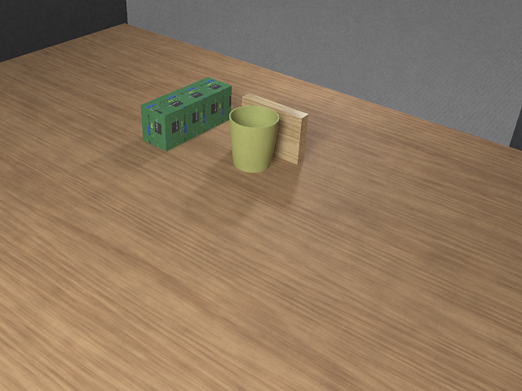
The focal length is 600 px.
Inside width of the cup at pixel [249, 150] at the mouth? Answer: 0.090 meters
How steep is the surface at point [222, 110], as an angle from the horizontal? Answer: 90°
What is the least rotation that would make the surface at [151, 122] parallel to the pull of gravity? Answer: 0°
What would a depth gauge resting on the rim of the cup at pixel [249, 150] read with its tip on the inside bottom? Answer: 0.098 meters
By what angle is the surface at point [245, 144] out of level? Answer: 84°
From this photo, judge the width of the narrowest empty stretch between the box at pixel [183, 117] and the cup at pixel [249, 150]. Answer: 0.107 meters
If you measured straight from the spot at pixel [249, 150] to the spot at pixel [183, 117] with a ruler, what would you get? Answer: 0.176 meters
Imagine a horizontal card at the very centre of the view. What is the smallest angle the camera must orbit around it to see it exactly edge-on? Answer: 34°
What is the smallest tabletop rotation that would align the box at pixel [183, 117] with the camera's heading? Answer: 36°
